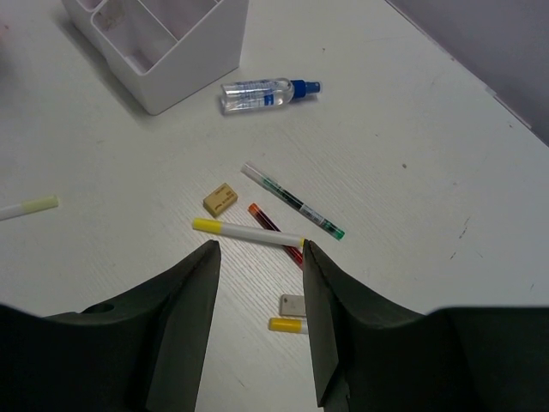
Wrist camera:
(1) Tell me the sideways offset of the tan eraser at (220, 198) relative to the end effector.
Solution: Left 55mm.
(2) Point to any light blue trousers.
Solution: Not in the image.
